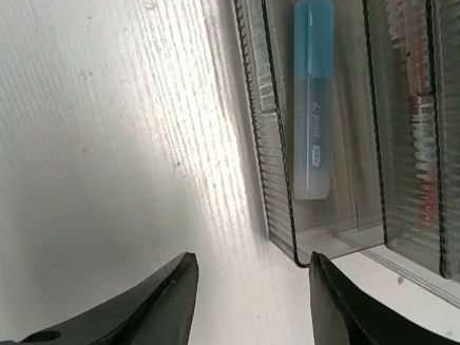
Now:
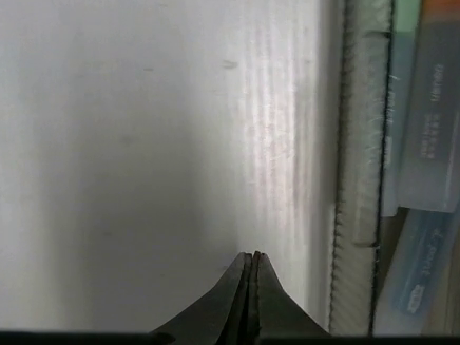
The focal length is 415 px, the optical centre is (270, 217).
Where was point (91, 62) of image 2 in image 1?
[43, 17]
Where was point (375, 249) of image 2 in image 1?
[277, 114]
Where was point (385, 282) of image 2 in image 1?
[296, 151]
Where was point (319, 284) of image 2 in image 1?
[250, 164]
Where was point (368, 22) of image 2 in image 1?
out of view
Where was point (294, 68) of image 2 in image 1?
[200, 2]
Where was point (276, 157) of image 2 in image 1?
[200, 73]
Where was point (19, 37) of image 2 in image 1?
out of view
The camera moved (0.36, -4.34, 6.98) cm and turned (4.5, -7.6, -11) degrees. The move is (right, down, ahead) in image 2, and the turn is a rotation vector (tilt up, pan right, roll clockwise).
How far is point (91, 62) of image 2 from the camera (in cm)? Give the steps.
In image 1: (43, 17)
Lens distortion: small
Corrected for the turn = (43, 17) rotated by (-4.5, 7.6, 11) degrees = (151, 34)
Parallax in x = 151 - 91 = 60 px
Pixels from centre = 151 - 270 = -119 px
Depth = (focal length * move right - pixels from centre * move ahead) / parallax = (415 * 0.36 - (-119) * 6.98) / 60 = (149.4 - (-830.62)) / 60 = 980.02 / 60 = 16.3 cm
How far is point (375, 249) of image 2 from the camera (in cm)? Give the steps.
In image 1: (277, 114)
Lens distortion: small
Corrected for the turn = (277, 114) rotated by (-4.5, 7.6, 11) degrees = (348, 155)
Parallax in y = 155 - 249 = -94 px
Pixels from centre = 155 - 217 = -62 px
Depth = (focal length * move down - pixels from centre * move ahead) / parallax = (415 * (-4.34) - (-62) * 6.98) / (-94) = (-1801.1 - (-432.76)) / (-94) = -1368.34 / (-94) = 14.6 cm
